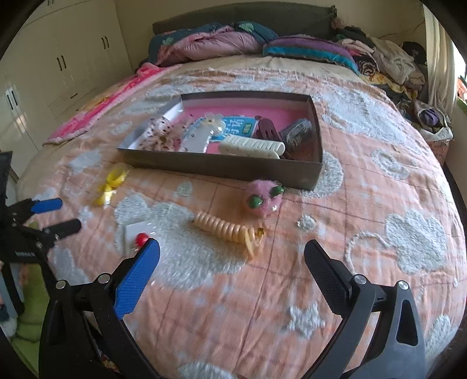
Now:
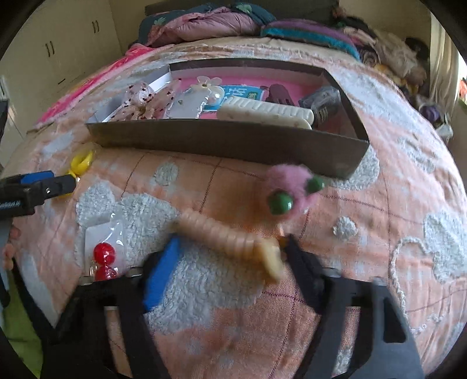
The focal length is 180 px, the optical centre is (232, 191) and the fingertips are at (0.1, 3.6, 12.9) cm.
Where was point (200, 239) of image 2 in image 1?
[207, 230]
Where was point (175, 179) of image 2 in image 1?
[191, 192]
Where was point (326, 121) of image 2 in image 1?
[299, 146]
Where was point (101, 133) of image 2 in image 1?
[132, 157]
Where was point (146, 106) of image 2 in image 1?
[167, 137]
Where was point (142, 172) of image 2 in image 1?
[167, 187]
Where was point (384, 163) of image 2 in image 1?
[349, 176]
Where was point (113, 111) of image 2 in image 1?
[138, 138]
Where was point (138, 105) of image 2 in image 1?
[160, 135]
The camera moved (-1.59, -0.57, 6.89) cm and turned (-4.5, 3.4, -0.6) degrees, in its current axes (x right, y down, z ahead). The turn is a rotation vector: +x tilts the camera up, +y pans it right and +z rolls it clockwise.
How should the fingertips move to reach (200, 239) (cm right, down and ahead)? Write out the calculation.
Same point in image 1: (207, 230)
Lens distortion: small
Corrected for the turn = (207, 230) rotated by (4.5, -3.4, 0.6) degrees = (196, 215)
Shift in y = 215 - 239 = -24 px
Pixels from centre = 215 - 191 = 24 px
Depth = (focal length * move down - pixels from centre * move ahead) / shift = (180 * (-0.57) - 24 * 6.89) / (-24) = (-102.6 - 165.36) / (-24) = -267.96 / (-24) = 11.2 cm
Right of the camera = (x - centre x) * depth / focal length = (200 - 232) * 11.2 / 180 = -2.0 cm
Down from the camera = (y - centre y) * depth / focal length = (239 - 191) * 11.2 / 180 = 3.0 cm
From the fingertips = (right, down, depth) - fingertips = (-2.0, 3.0, 11.2) - (0.1, 3.6, 12.9) = (-2.1, -0.6, -1.7) cm
Between the fingers? maybe
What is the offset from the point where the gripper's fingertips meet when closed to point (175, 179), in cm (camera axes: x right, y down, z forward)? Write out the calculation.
Same point in image 1: (191, 192)
Lens distortion: small
Corrected for the turn = (191, 192) rotated by (4.5, -3.4, 0.6) degrees = (180, 177)
Shift in x = 180 - 175 = 5 px, too small to triangulate
Depth ~ 14.0 cm
Right of the camera = (x - centre x) * depth / focal length = (175 - 232) * 14.0 / 180 = -4.4 cm
Down from the camera = (y - centre y) * depth / focal length = (179 - 191) * 14.0 / 180 = -0.9 cm
From the fingertips = (right, down, depth) - fingertips = (-4.4, -0.9, 14.0) - (0.1, 3.6, 12.9) = (-4.5, -4.5, 1.1) cm
Between the fingers? no
